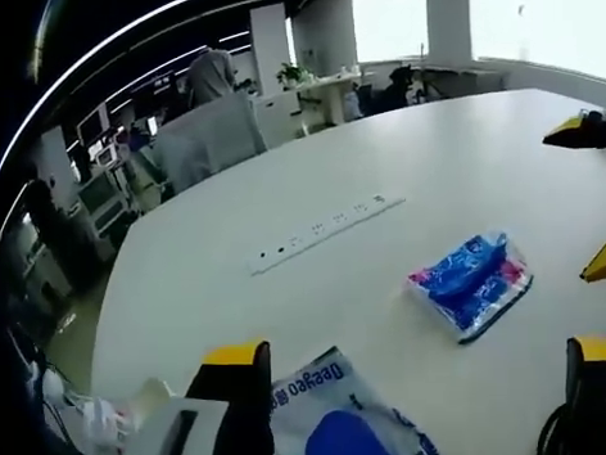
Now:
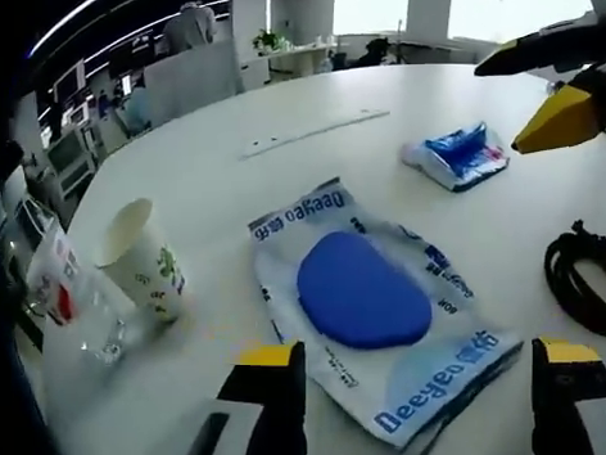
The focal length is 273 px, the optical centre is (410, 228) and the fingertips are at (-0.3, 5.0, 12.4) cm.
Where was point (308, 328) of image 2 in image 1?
out of view
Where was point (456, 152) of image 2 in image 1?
[467, 290]
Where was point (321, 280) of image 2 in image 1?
out of view
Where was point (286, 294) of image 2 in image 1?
out of view
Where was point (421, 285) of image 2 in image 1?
out of view
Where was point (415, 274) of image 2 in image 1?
out of view
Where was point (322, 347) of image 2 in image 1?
out of view
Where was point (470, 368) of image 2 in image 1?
out of view
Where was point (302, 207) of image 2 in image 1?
[303, 380]
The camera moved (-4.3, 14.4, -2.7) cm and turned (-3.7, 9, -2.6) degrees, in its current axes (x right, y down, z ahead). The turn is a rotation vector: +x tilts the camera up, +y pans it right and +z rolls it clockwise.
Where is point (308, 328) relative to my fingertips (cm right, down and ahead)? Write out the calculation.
In image 1: out of view, so can't triangulate
Depth ≈ 15.8 cm
Right of the camera ≈ -6.5 cm
Down from the camera ≈ 6.4 cm
Offset = (right, down, depth) - fingertips = (-6.5, 6.4, 15.8) - (-0.3, 5.0, 12.4) = (-6.2, 1.4, 3.4) cm
Is that point where the fingertips would close? no
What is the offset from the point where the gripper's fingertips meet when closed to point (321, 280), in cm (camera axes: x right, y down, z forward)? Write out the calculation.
In image 1: out of view, so can't triangulate
Depth ≈ 18.3 cm
Right of the camera ≈ -6.3 cm
Down from the camera ≈ 3.7 cm
Offset = (right, down, depth) - fingertips = (-6.3, 3.7, 18.3) - (-0.3, 5.0, 12.4) = (-6.0, -1.3, 5.9) cm
Is that point where the fingertips would close? no
